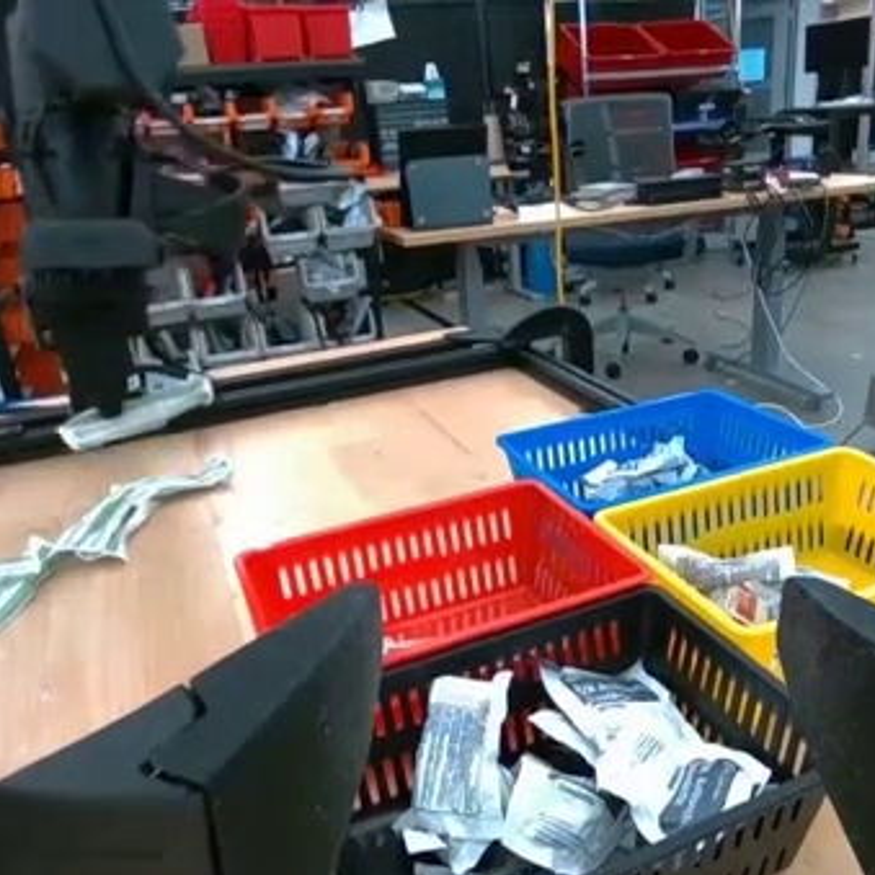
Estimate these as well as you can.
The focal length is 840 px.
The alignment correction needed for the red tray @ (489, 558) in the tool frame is 1 inch to the left and 5 inches down.
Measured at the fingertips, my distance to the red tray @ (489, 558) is 12 inches.
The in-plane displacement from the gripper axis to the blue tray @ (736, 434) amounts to 5 inches to the right and 4 inches down.
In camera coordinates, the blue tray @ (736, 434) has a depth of 20 inches.
